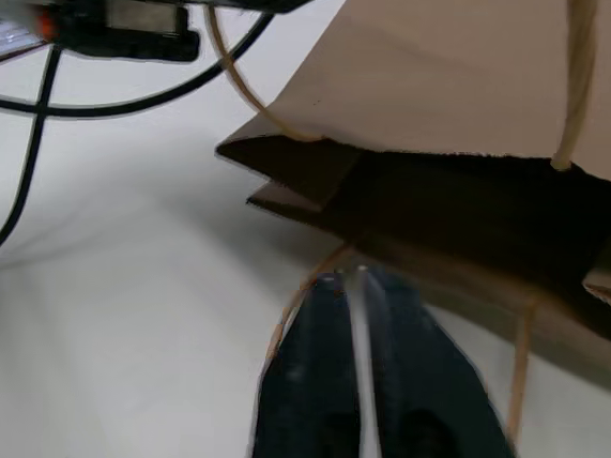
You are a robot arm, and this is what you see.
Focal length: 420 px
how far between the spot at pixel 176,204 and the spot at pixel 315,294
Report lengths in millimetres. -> ~196 millimetres
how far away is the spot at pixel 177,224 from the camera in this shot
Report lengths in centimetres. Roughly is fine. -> ~25 centimetres
